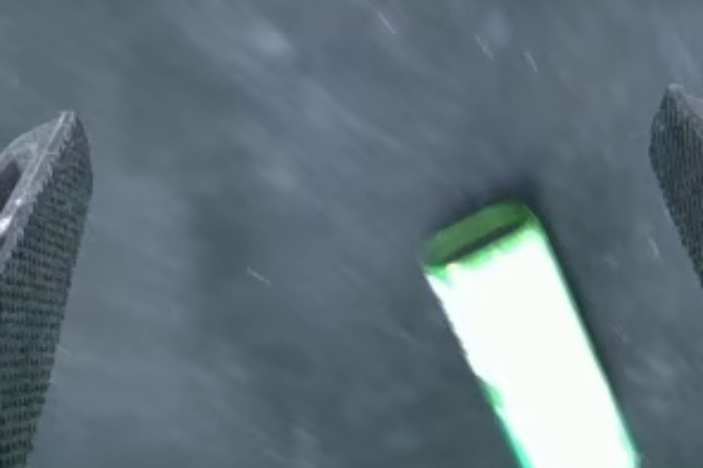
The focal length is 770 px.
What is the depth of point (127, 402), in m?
0.19
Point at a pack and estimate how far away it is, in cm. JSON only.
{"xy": [528, 352], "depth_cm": 19.3}
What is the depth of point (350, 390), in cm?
20.6
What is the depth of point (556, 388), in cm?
19.7
